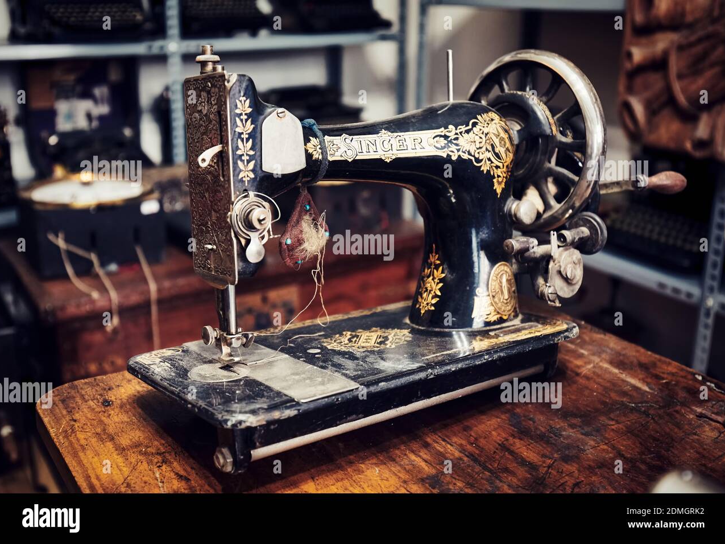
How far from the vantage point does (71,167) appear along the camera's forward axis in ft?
8.49

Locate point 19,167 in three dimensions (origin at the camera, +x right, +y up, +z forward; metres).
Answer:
(-1.32, 0.40, 2.94)

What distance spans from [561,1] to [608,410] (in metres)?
1.57

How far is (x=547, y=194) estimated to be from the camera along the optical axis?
152cm

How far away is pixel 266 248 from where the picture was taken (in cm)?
264

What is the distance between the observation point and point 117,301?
2263 millimetres

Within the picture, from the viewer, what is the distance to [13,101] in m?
2.87

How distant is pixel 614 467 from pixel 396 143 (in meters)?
0.65

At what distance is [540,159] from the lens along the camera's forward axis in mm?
1497

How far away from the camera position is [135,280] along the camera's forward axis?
93.7 inches

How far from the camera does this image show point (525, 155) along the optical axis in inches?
59.9

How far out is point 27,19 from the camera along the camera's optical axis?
8.32 feet

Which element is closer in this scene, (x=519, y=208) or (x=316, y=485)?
(x=316, y=485)

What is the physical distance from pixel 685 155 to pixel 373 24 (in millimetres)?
1431

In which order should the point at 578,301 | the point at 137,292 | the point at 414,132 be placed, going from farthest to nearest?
the point at 578,301 > the point at 137,292 > the point at 414,132

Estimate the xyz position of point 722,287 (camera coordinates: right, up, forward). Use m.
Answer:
(1.06, -0.04, 2.25)

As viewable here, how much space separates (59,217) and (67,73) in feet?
2.90

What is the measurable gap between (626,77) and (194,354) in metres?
1.72

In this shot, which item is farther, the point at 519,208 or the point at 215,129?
the point at 519,208

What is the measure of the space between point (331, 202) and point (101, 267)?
835 millimetres

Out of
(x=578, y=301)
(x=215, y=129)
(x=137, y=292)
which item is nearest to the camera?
(x=215, y=129)

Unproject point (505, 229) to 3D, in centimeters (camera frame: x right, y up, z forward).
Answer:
(28, 8, 152)

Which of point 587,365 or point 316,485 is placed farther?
point 587,365
